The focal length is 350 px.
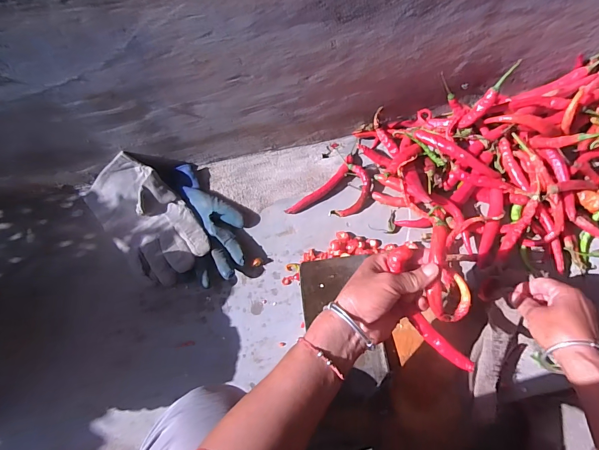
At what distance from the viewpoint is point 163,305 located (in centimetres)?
53.0

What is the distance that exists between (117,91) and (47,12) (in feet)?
0.350

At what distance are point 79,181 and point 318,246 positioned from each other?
422mm

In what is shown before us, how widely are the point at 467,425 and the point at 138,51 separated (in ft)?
2.014

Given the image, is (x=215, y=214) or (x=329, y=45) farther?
(x=215, y=214)

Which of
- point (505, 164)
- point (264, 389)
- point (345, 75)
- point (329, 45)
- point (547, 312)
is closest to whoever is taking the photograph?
point (264, 389)

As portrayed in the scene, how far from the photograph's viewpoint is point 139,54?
418 millimetres

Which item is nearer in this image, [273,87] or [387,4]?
[387,4]

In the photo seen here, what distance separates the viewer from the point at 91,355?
1.705 feet

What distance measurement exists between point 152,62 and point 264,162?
0.797ft

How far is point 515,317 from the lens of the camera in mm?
453

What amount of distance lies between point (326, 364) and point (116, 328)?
1.197 feet

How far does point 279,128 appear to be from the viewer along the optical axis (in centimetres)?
58.1

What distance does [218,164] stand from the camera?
621mm

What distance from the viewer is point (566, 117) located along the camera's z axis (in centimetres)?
54.1

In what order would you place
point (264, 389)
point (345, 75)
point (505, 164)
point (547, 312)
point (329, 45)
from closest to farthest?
point (264, 389), point (547, 312), point (329, 45), point (345, 75), point (505, 164)

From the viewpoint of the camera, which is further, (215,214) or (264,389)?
(215,214)

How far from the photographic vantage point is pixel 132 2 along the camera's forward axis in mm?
370

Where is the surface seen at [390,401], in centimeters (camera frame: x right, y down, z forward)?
(11.2, 21.8, 43.1)

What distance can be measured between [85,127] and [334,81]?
0.368 meters

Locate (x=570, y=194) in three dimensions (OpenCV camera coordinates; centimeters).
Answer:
(39.8, -4.5, 51.2)

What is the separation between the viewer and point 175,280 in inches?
21.12

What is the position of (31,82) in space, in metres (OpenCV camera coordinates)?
(-0.338, -0.179, 0.439)
